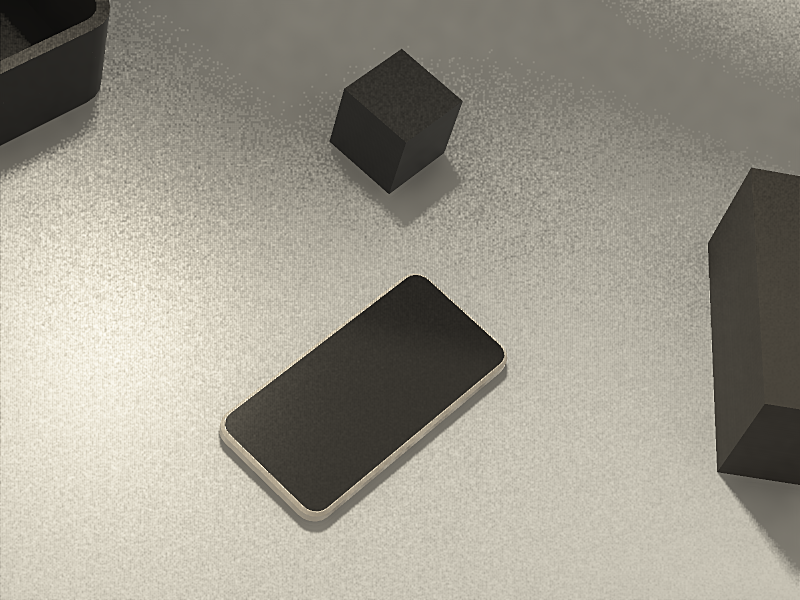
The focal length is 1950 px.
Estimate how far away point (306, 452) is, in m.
0.943
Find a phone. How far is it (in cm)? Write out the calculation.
Pixel: (362, 396)
Edge pixels: (319, 341), (408, 448)
Apparent size = √((408 - 319)² + (448 - 341)²) = 139 px
Actual size ≈ 7.2 cm
Depth = focal length × actual size / apparent size = 1950 × 7.2 / 139 = 101.0 cm
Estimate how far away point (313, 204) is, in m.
1.037
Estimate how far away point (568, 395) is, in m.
1.002
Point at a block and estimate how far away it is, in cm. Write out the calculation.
Pixel: (395, 120)
Edge pixels: (355, 164), (433, 76)
Apparent size = √((433 - 355)² + (164 - 76)²) = 118 px
Actual size ≈ 6.4 cm
Depth = focal length × actual size / apparent size = 1950 × 6.4 / 118 = 105.8 cm
